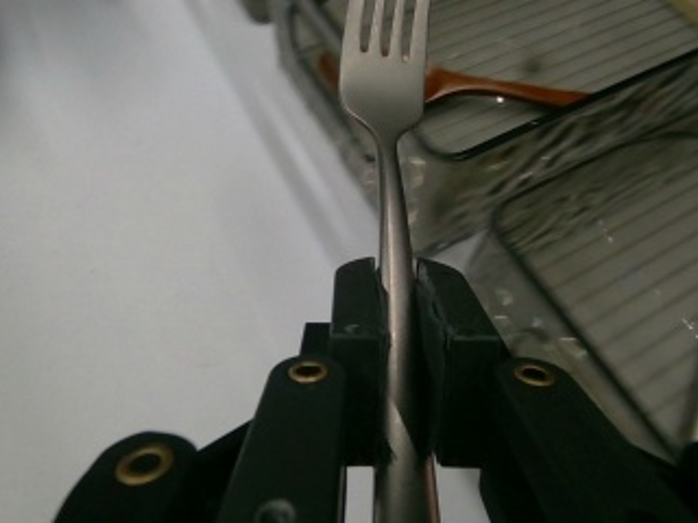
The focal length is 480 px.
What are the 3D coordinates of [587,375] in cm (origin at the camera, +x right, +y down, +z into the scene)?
(6.4, 3.1, 12.7)

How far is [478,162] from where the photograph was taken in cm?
15.8

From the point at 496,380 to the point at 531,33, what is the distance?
0.917 ft

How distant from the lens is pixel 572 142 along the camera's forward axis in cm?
18.3

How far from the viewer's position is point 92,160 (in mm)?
242

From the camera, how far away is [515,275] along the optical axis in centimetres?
14.0

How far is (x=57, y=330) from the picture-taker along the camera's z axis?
20.2cm

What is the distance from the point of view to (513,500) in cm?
6.2

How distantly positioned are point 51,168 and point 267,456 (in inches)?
9.63

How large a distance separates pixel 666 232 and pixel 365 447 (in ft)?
0.706

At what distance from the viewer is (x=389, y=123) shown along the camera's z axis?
12.3 centimetres

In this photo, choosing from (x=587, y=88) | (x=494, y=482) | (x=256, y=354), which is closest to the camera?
(x=494, y=482)

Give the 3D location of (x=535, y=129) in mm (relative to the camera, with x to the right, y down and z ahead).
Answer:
(62, -44, 158)

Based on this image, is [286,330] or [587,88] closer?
[286,330]

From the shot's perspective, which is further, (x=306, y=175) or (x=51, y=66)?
(x=51, y=66)

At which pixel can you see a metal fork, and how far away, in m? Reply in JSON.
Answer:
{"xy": [387, 131], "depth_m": 0.122}

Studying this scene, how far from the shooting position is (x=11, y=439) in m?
0.183

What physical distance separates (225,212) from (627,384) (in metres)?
0.192
